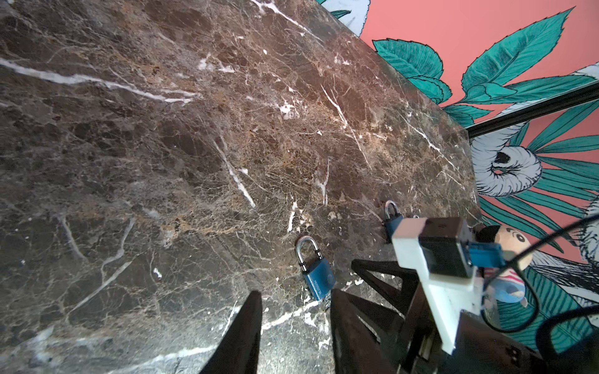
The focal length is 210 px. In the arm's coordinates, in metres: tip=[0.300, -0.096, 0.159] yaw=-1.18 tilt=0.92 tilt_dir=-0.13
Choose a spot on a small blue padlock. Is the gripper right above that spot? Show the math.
Small blue padlock: pixel (319, 277)
Where the gripper would land: (211, 272)
Error right in the picture ≈ 0.127 m
Error up in the picture ≈ -0.011 m
Picture right, in the arm's axes = (cos(yaw), sin(yaw)) = (cos(-1.18), sin(-1.18)) = (0.381, -0.925)
Picture up, in the arm's axes = (-sin(yaw), cos(yaw)) = (0.925, 0.381)
Move = error right × picture right + error up × picture up = 0.127 × (0.381, -0.925) + (-0.011) × (0.925, 0.381) = (0.038, -0.122) m
Goal = tip + move = (0.300, -0.096) + (0.038, -0.122) = (0.338, -0.218) m
Length of the move = √(0.038² + (-0.122)²) = 0.128 m
Lined up (within 0.02 m)? 0.128 ≥ 0.02, so no
